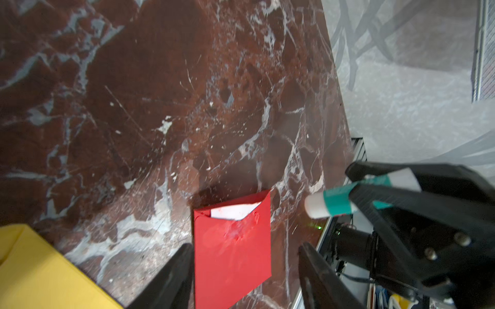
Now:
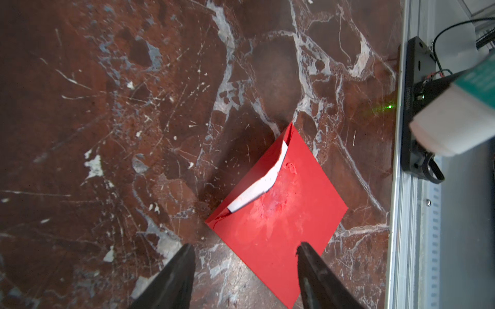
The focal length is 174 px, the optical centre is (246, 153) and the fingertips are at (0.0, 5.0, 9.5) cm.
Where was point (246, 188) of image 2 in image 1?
[227, 207]
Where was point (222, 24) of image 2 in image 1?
[266, 112]
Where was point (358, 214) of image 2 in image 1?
[274, 287]
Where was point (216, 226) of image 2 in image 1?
[197, 219]
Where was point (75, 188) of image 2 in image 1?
[147, 129]
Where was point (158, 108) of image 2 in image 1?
[214, 125]
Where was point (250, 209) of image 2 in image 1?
[221, 224]
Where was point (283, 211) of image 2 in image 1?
[237, 242]
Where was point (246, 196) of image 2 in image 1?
[224, 213]
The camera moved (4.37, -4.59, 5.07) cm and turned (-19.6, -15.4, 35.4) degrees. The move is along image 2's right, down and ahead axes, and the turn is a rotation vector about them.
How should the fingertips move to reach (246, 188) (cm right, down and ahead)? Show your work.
In image 1: (227, 207)
Lens distortion: small
Corrected for the turn = (227, 207) rotated by (19.6, 15.4, -35.4) degrees = (288, 137)
Parallax in y = 137 - 188 = -51 px
Pixels from centre = 137 - 153 = -16 px
Depth = (focal length * move down - pixels from centre * move ahead) / parallax = (174 * (-4.59) - (-16) * 5.07) / (-51) = (-798.66 - (-81.12)) / (-51) = -717.54 / (-51) = 14.1 cm
Right of the camera ≈ 0.0 cm
Down from the camera ≈ 2.6 cm
Offset = (right, down, depth) - fingertips = (0.0, 2.6, 14.1) - (0.0, 5.0, 9.5) = (0.0, -2.4, 4.6) cm
Would the fingertips close on that exact spot? no
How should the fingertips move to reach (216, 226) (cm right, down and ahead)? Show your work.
In image 1: (197, 219)
Lens distortion: small
Corrected for the turn = (197, 219) rotated by (19.6, 15.4, -35.4) degrees = (270, 160)
Parallax in y = 160 - 226 = -66 px
Pixels from centre = 160 - 153 = 7 px
Depth = (focal length * move down - pixels from centre * move ahead) / parallax = (174 * (-4.59) - 7 * 5.07) / (-66) = (-798.66 - 35.49) / (-66) = -834.15 / (-66) = 12.6 cm
Right of the camera ≈ -2.2 cm
Down from the camera ≈ 5.0 cm
Offset = (right, down, depth) - fingertips = (-2.2, 5.0, 12.6) - (0.0, 5.0, 9.5) = (-2.2, 0.0, 3.1) cm
Would the fingertips close on that exact spot? no
